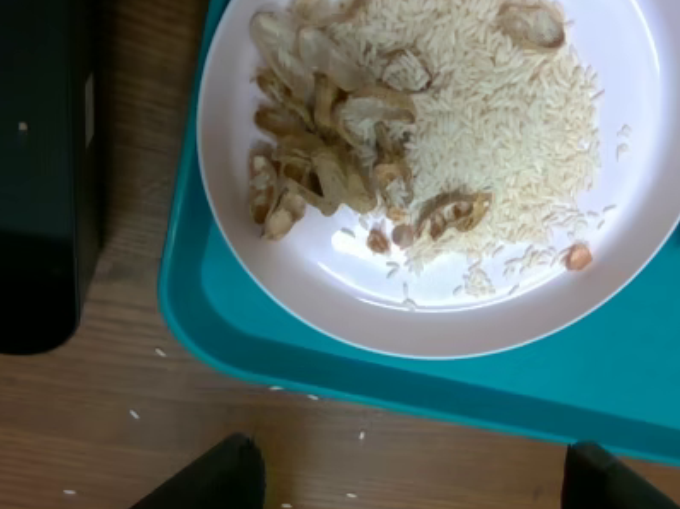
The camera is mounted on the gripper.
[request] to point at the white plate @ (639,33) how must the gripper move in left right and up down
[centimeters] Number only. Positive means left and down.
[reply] (-8.0, -6.0)
